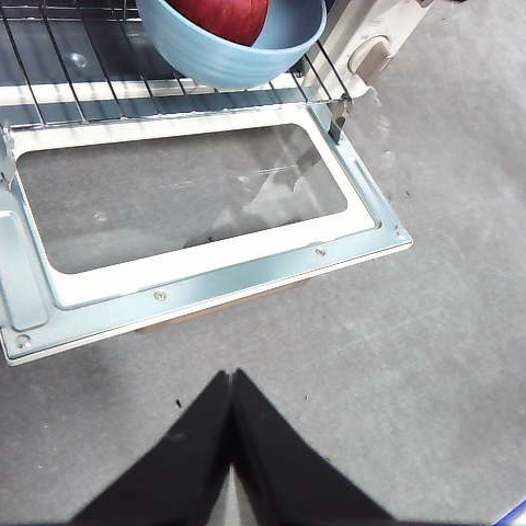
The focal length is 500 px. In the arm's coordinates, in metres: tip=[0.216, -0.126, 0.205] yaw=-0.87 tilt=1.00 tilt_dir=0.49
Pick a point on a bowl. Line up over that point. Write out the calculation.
Bowl: pixel (235, 56)
Going straight down, the gripper lands at: (128, 511)
Offset right in the image: about 0.017 m
Offset up in the image: about 0.221 m
Image right, in the arm's axes = (cos(yaw), sin(yaw)) = (cos(-0.87), sin(-0.87)) = (0.645, -0.764)
Image up, in the arm's axes = (-sin(yaw), cos(yaw)) = (0.764, 0.645)
Move = offset right * image right + offset up * image up = 0.017 * (0.645, -0.764) + 0.221 * (0.764, 0.645) = (0.180, 0.130) m
New position = tip + move = (0.216, -0.126) + (0.180, 0.130) = (0.396, 0.004) m
Distance to move = sqrt(0.180^2 + 0.130^2) = 0.222 m
Lined up to begin with (within 0.02 m)? 0.222 >= 0.02, so no
